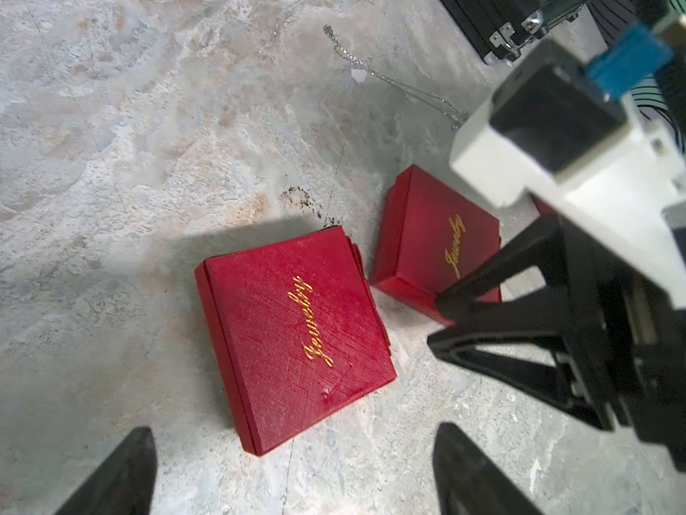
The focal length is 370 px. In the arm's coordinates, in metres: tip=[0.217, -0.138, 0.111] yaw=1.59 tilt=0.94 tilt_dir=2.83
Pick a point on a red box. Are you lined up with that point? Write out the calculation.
Red box: at (299, 336)
Going straight down, the gripper lands at: (207, 416)
Error right in the picture ≈ 0.034 m
Error up in the picture ≈ 0.034 m
Picture right, in the arm's axes = (cos(yaw), sin(yaw)) = (cos(1.59), sin(1.59)) = (-0.019, 1.000)
Picture up, in the arm's axes = (-sin(yaw), cos(yaw)) = (-1.000, -0.019)
Move = error right · picture right + error up · picture up = 0.034 · (-0.019, 1.000) + 0.034 · (-1.000, -0.019) = (-0.035, 0.033) m
New position = tip + move = (0.217, -0.138) + (-0.035, 0.033) = (0.182, -0.105) m
Distance to move = √((-0.035)² + 0.033²) = 0.048 m
Lined up (within 0.02 m)? 0.048 ≥ 0.02, so no
